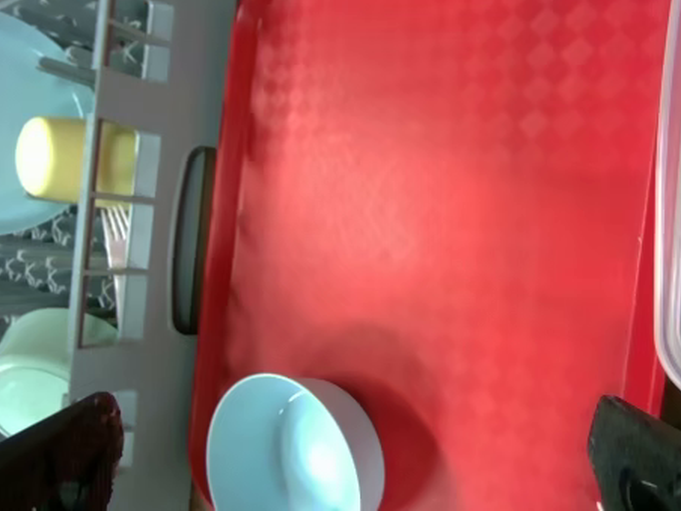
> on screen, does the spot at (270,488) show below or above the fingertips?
Below.
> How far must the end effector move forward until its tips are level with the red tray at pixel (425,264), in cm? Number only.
18.1
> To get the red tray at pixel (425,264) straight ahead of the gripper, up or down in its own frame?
down
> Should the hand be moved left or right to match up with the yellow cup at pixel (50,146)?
left
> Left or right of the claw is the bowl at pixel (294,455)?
left
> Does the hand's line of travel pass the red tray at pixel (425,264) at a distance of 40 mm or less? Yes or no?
No.
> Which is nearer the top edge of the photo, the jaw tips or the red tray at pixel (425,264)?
The red tray at pixel (425,264).
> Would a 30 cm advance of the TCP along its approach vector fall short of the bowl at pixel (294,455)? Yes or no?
No.
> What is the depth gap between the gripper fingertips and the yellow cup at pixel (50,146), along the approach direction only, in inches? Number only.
9.8
